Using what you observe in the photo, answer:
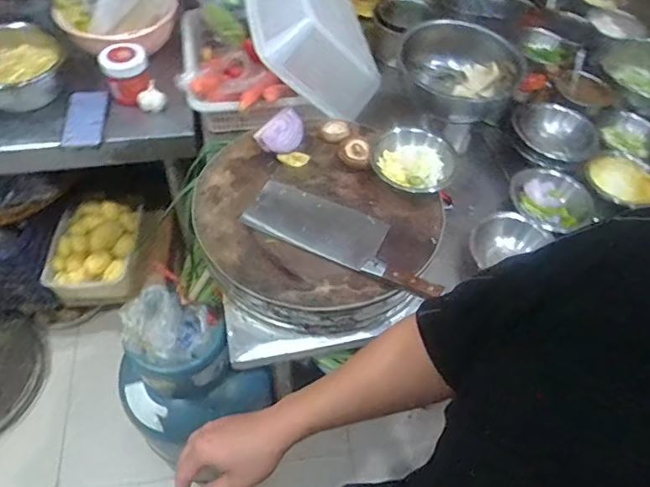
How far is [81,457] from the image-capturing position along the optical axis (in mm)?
1372

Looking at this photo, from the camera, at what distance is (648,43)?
1.16 metres

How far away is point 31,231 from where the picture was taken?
132.8cm

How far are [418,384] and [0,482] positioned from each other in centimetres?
135.4

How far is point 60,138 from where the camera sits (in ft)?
3.32

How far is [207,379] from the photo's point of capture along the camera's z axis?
915 mm

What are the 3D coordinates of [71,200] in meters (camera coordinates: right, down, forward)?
(-0.705, -0.120, 1.401)

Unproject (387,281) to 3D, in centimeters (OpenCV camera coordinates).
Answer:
(9.3, 5.8, 75.6)

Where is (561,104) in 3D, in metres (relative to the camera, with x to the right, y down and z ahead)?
(0.497, -0.293, 1.059)

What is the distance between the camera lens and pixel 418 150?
90.9cm

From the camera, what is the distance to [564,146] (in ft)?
3.48

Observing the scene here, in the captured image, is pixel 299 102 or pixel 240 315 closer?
pixel 240 315

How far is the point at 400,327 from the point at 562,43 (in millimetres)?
973

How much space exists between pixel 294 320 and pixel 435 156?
0.39 meters

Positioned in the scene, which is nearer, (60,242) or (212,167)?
(212,167)

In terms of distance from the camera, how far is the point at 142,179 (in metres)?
1.43

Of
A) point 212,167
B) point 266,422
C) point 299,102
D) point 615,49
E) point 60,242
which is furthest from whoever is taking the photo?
point 60,242

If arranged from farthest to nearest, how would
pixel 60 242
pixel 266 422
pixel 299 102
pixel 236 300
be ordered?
1. pixel 60 242
2. pixel 299 102
3. pixel 236 300
4. pixel 266 422

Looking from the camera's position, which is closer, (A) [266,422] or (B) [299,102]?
(A) [266,422]

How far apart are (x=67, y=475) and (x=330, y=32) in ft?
4.32

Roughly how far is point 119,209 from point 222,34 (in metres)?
0.59

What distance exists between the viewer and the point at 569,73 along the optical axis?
3.648 feet

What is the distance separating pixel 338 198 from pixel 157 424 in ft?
1.82
